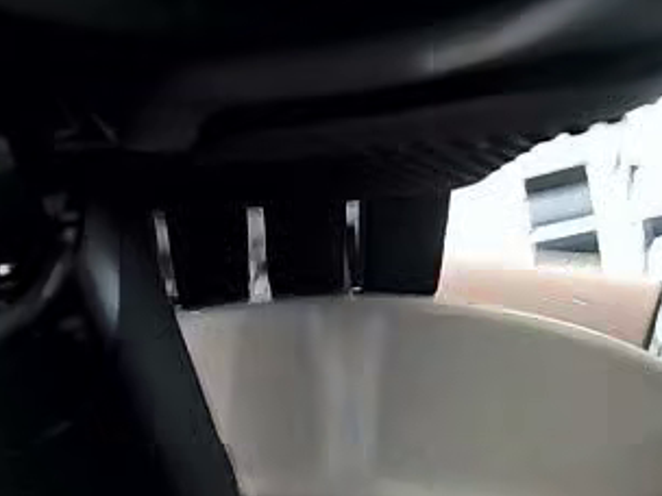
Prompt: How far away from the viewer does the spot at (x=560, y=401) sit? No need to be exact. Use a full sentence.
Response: The spot at (x=560, y=401) sits 12 cm from the camera.

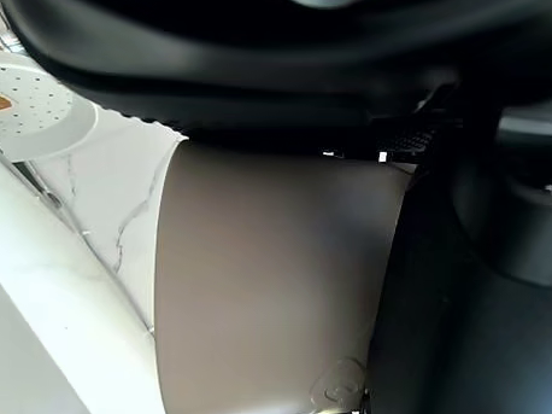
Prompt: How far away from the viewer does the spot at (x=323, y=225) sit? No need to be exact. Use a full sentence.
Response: The spot at (x=323, y=225) sits 8 cm from the camera.

